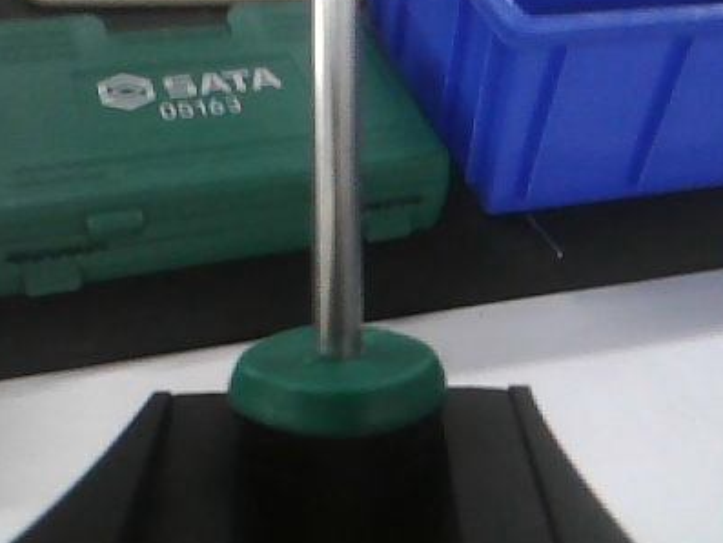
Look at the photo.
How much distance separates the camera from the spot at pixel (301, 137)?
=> Around 65.0 cm.
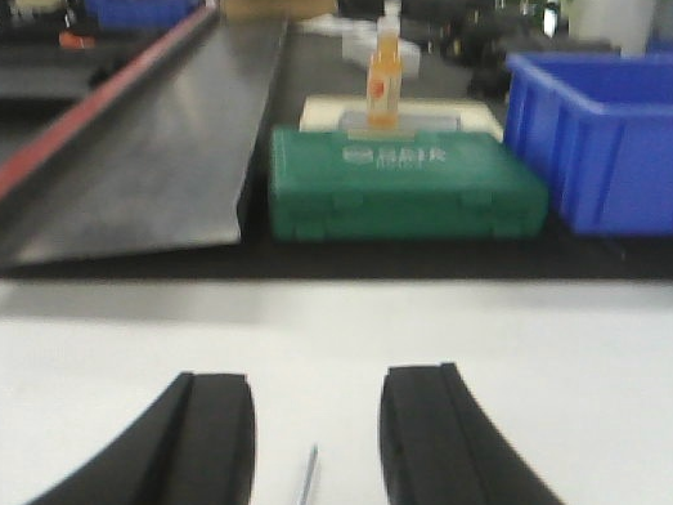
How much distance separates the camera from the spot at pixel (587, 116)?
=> Around 73.5 cm.
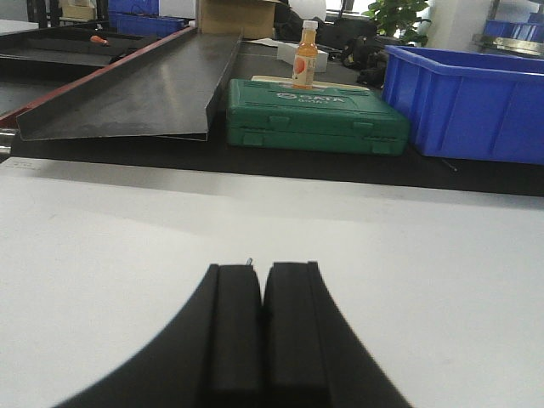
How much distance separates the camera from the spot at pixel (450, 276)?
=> Around 52.3 cm.
